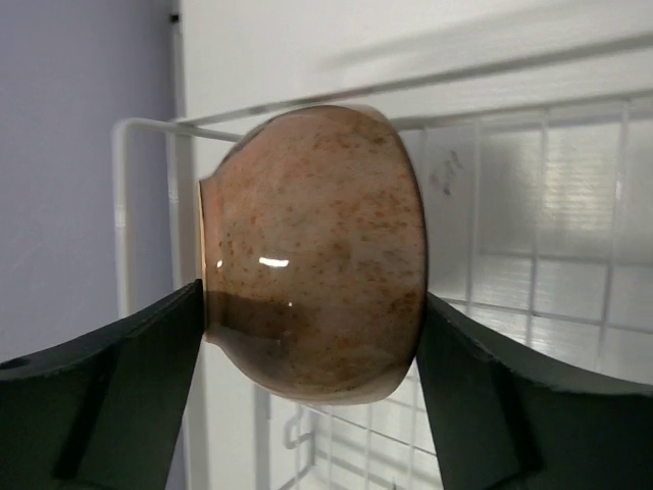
(1) Ignore everything else; how wide is the speckled tan-brown bowl near (313, 213)? Answer in cm.
Solution: 7.1 centimetres.
(2) depth of the dish rack near (536, 189)
Answer in cm.
Solution: 20.6 centimetres.
(3) Say how far the dish rack near (536, 189) is from the speckled tan-brown bowl near (313, 213). Answer in cm.
Solution: 14.2 centimetres.
